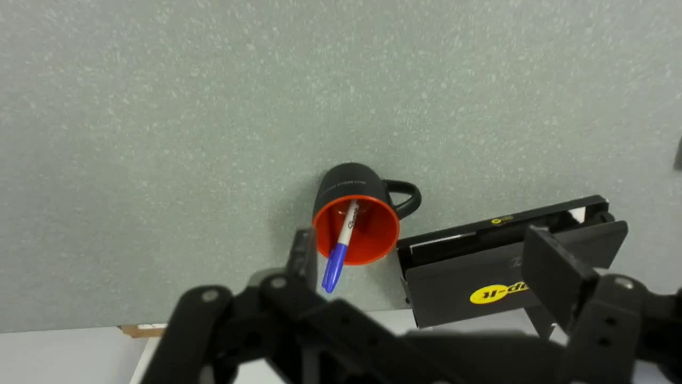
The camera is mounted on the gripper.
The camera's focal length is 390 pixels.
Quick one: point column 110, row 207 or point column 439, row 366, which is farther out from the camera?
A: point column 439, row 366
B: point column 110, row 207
B
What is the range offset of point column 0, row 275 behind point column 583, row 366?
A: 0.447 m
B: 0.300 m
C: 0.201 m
A
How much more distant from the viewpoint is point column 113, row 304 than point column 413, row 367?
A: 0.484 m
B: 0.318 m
A
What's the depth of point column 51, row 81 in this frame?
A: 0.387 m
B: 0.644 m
A
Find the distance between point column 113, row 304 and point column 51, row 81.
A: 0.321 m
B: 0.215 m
A
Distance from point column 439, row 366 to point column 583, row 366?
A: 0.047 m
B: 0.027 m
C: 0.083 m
B
